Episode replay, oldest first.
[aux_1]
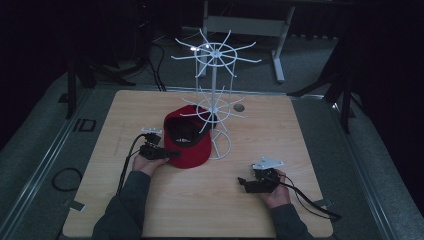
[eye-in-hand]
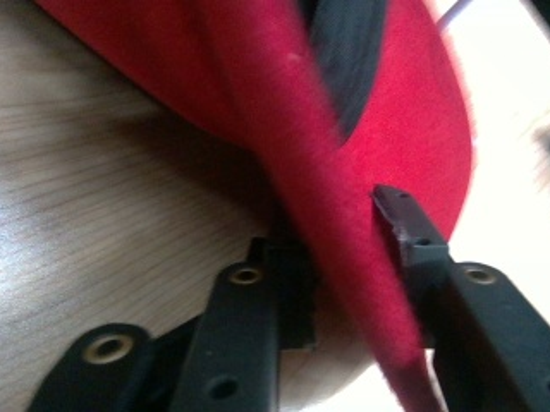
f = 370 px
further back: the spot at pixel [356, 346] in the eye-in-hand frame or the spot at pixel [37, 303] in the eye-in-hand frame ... The spot at pixel [356, 346] in the eye-in-hand frame.
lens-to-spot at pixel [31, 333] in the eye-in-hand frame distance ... 9 cm.
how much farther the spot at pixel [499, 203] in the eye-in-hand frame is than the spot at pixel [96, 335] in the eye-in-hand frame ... 15 cm.
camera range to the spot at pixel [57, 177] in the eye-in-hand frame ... 11 cm.
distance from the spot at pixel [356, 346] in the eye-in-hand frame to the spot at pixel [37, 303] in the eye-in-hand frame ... 9 cm.
